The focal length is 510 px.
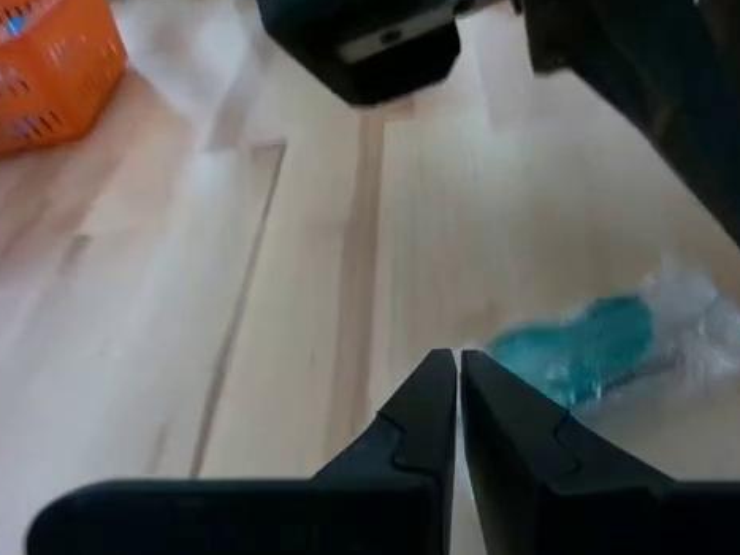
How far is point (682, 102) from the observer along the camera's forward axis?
0.331ft

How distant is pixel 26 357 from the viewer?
0.591 feet

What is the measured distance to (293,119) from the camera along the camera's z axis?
0.242 m

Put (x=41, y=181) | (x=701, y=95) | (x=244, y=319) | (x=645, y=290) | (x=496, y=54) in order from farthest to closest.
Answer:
(x=41, y=181) → (x=496, y=54) → (x=244, y=319) → (x=645, y=290) → (x=701, y=95)

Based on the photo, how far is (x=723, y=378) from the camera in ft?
0.366

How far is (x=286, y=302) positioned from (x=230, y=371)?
1.08 inches

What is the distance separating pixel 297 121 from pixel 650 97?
166 millimetres

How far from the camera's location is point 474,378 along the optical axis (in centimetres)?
8.9

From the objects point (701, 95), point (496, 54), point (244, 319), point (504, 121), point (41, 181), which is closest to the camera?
point (701, 95)

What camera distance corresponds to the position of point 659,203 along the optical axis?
15.1 centimetres

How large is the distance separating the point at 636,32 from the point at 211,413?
139 mm

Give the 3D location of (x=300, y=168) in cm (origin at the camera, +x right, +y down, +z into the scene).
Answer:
(-2.8, -4.4, 21.3)

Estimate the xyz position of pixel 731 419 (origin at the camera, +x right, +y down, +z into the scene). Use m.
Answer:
(0.079, 0.031, 0.105)

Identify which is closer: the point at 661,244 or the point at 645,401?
the point at 645,401

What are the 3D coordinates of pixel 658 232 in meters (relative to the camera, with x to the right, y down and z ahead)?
(0.085, -0.013, 0.144)

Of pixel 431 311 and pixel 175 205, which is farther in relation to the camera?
pixel 175 205

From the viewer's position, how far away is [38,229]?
23.3cm

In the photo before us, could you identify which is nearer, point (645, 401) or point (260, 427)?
point (645, 401)

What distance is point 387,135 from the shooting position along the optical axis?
21.3cm

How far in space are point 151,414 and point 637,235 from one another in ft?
0.492

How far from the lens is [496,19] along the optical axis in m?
0.258

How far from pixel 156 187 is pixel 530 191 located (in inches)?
6.30

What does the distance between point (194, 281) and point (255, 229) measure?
0.095 ft
